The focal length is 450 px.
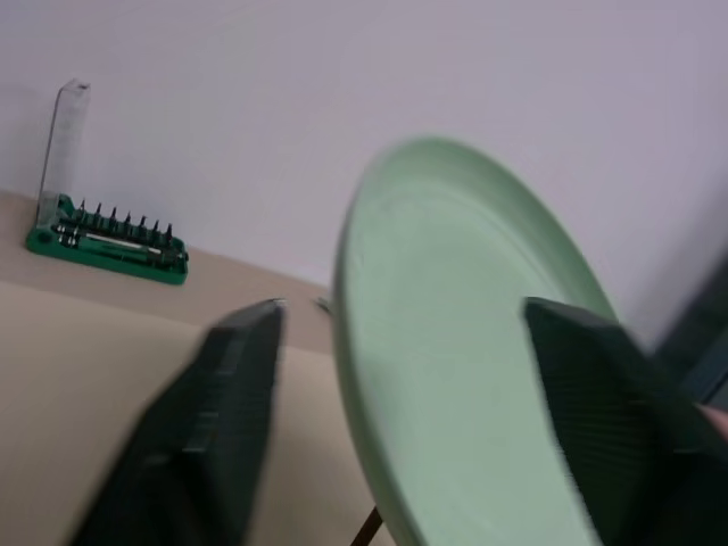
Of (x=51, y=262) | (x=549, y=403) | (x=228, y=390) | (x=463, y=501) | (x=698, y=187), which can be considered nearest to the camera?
(x=228, y=390)

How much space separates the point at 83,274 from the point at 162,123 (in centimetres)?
20.2

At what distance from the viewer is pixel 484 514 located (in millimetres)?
143

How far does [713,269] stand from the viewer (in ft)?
3.214

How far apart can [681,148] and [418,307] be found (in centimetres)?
91.9

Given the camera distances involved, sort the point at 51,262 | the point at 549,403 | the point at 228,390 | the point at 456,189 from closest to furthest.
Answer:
the point at 228,390, the point at 549,403, the point at 456,189, the point at 51,262

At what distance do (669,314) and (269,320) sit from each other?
3.966 feet

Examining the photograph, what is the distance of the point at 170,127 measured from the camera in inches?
20.72

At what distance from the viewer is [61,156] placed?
489 millimetres

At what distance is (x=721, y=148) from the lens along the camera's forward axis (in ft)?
2.856

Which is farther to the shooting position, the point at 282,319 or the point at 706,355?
the point at 706,355

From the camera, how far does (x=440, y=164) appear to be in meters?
0.209

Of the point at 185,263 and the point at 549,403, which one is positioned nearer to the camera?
the point at 549,403

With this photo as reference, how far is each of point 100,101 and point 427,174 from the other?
453 millimetres

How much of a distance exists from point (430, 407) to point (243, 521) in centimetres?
9.0

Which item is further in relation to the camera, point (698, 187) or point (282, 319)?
point (698, 187)

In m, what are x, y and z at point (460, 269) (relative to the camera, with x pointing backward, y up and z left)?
(-0.203, 0.003, -0.043)

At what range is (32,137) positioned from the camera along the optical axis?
48.0 cm

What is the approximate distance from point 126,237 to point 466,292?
0.439m

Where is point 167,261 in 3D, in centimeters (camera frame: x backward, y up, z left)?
(-49.7, 1.6, 21.9)

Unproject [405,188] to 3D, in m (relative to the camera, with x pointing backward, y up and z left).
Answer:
(-0.191, 0.037, -0.017)

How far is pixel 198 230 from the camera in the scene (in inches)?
23.36

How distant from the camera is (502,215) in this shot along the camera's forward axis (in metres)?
0.236
